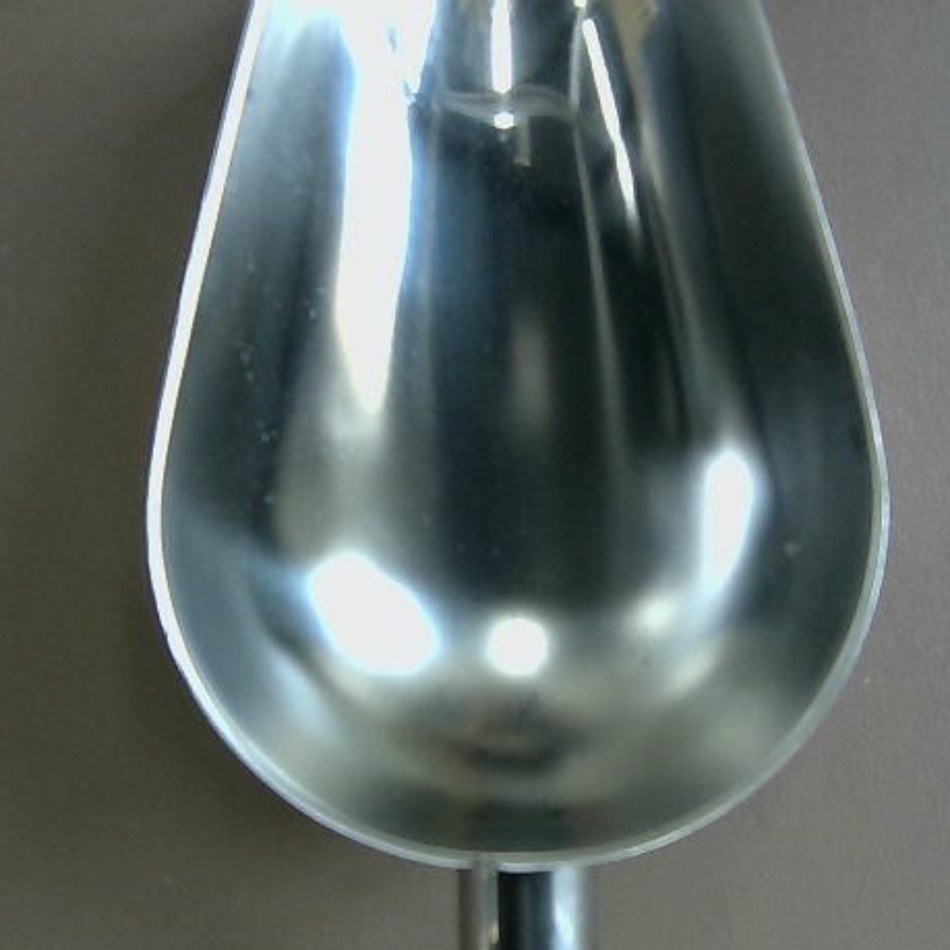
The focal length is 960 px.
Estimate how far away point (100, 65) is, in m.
0.167
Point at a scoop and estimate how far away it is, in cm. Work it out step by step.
Pixel: (516, 512)
Opposite edges: (150, 495), (886, 495)
Size in pixels = 886 - 150 = 736 px
Physical size ~ 10.9 cm
Distance = focal length * physical size / size in pixels = 960 * 10.9 / 736 = 14.2 cm
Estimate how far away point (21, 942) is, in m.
0.170
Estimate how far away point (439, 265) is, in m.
0.160
